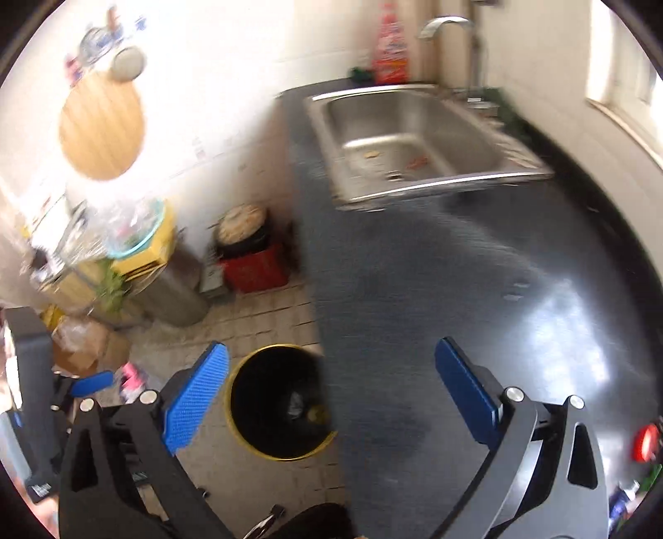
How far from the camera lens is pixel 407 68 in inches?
22.38

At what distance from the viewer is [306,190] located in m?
0.350

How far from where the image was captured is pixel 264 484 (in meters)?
0.706

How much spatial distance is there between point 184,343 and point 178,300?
0.847 ft

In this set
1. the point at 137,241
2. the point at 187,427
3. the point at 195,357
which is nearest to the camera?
the point at 187,427

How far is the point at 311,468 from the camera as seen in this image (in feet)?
2.417

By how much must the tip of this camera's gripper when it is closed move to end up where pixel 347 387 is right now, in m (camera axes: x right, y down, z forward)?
(0.011, 0.061, 0.072)

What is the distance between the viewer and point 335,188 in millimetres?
330

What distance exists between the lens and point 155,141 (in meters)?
0.731

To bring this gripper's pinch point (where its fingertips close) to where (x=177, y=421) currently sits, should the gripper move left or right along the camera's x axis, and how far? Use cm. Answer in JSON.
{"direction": "left", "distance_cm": 5.3}

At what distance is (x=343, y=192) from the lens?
1.057 feet

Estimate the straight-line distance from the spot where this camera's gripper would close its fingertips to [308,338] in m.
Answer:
0.952

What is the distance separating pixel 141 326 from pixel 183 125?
1188 mm

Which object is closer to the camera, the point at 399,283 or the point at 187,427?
the point at 187,427

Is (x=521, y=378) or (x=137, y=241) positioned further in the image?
(x=137, y=241)

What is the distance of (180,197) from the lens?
3.222 feet

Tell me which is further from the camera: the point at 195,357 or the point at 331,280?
the point at 195,357

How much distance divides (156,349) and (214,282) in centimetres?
56.4

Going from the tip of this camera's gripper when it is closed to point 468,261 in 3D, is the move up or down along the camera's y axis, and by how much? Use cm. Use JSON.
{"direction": "up", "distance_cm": 4.8}

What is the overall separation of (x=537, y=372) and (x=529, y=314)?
2.42 inches

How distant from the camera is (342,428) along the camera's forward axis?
18.2 centimetres

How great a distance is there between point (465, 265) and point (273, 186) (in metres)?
0.977

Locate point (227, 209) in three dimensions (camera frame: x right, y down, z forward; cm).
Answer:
(-49.9, -29.8, 110.1)

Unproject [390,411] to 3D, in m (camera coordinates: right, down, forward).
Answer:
(0.047, 0.114, 0.183)

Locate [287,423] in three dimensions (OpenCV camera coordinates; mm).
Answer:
(-131, 432, 630)

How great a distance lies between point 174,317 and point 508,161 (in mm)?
1372

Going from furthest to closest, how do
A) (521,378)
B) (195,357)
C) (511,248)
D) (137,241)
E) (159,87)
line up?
(195,357) > (137,241) > (159,87) > (511,248) > (521,378)
